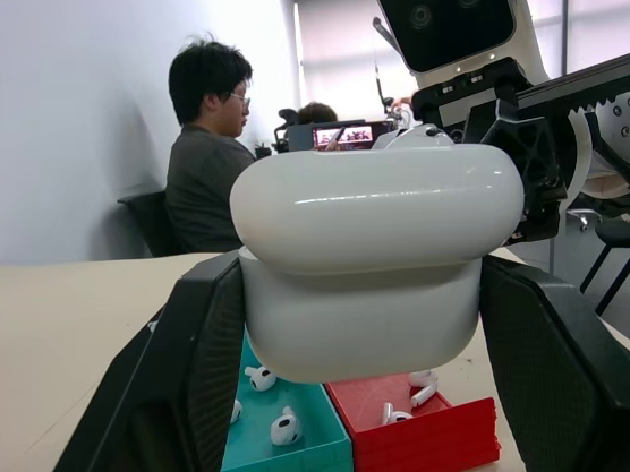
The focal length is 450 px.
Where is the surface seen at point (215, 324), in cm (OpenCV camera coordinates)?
(-1.7, 1.5, 7.5)

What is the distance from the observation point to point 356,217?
0.253ft

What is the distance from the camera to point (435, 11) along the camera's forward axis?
158mm

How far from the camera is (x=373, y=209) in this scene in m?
0.077

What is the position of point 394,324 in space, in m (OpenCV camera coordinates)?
(0.016, 0.018, 0.089)

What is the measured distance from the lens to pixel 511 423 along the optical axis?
81mm

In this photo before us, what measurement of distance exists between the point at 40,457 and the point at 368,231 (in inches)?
11.18

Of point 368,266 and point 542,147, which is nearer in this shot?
point 368,266

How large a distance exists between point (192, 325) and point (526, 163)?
0.340 ft

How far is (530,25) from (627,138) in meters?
0.106

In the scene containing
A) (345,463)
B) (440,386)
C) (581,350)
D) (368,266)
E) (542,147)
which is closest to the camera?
(581,350)

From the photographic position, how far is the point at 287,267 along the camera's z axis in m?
0.082

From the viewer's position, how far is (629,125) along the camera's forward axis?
0.716ft

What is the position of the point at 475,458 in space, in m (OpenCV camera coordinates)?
(0.080, 0.112, 0.218)

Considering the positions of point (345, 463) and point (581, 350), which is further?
point (345, 463)

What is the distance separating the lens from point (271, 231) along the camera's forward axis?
0.078 meters

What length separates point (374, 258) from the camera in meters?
0.080

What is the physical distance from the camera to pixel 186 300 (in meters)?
0.076

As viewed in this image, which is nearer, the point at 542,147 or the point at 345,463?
the point at 542,147

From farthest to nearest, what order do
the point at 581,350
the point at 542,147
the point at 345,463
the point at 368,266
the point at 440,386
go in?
the point at 440,386
the point at 345,463
the point at 542,147
the point at 368,266
the point at 581,350

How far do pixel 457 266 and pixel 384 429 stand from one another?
14.2cm
